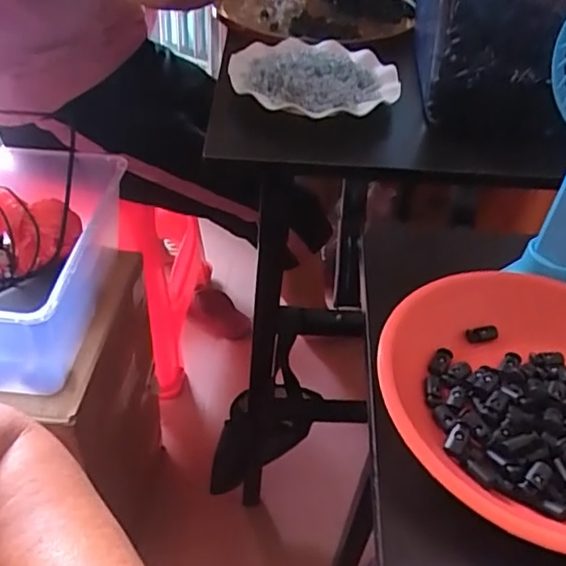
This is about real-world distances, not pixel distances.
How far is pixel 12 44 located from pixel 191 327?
745 mm

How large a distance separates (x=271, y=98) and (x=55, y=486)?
43.6 cm

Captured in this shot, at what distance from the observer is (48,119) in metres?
0.863

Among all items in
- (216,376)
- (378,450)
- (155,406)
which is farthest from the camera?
(216,376)

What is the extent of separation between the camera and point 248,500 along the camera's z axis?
43.37 inches

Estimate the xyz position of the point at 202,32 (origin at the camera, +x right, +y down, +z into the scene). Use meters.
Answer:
(-0.252, -0.779, 1.848)

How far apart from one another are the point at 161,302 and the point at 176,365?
0.154m

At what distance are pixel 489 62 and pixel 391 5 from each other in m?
0.364

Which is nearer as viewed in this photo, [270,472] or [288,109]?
[288,109]

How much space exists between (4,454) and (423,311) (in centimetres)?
25.7

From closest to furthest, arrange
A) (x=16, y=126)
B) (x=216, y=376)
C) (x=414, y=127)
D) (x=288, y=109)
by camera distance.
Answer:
(x=288, y=109) < (x=414, y=127) < (x=16, y=126) < (x=216, y=376)

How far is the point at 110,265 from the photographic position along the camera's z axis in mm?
838

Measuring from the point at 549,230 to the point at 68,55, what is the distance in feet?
2.317

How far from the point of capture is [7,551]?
0.259 m

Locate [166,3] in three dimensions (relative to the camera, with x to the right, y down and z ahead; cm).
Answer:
(-14.4, -34.4, 73.2)

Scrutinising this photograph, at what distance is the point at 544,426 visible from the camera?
330 mm

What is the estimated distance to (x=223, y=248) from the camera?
4.902 ft

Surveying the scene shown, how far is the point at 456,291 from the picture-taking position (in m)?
0.404

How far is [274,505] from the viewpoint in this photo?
3.762ft

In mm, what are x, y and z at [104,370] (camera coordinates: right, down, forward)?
(-243, 120, 808)

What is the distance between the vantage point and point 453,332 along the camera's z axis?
39.9 cm

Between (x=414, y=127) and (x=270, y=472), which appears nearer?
(x=414, y=127)
